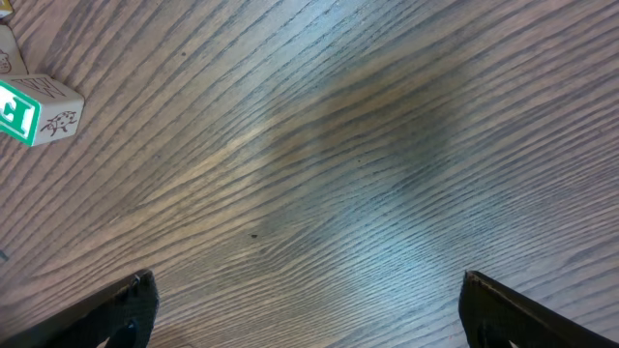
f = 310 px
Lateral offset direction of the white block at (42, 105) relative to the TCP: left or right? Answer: Left.
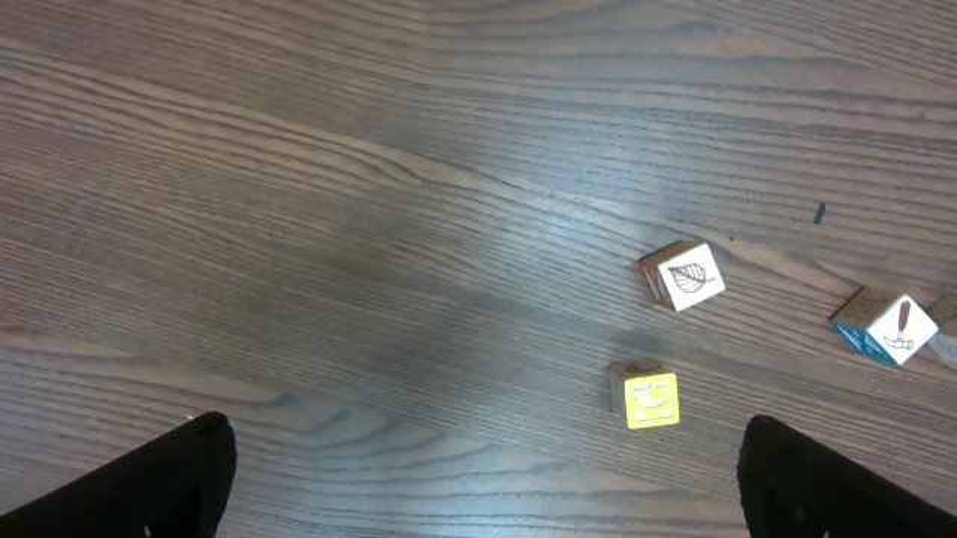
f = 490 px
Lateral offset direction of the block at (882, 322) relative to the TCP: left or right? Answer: Right.
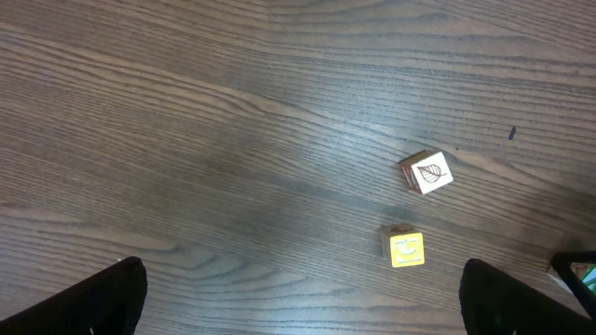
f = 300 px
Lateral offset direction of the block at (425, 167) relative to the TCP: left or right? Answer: Right.
